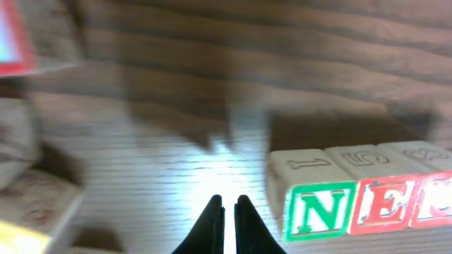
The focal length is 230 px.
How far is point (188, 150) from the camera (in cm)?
11.2
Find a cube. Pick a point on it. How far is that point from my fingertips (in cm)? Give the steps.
Where the fingertips would meet: at (225, 208), depth ~ 9.5 cm
Cube: at (309, 190), depth ~ 9.2 cm
Forward = object depth - fingertip depth = 9.2 - 9.5 = -0.3 cm
Right of the fingertips ~ 3.4 cm
Down from the fingertips ~ -0.8 cm
Total distance = sqrt(forward**2 + right**2 + down**2) = sqrt((-0.3)**2 + 3.4**2 + (-0.8)**2) = 3.5 cm
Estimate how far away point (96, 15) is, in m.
0.09
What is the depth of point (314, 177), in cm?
9.6
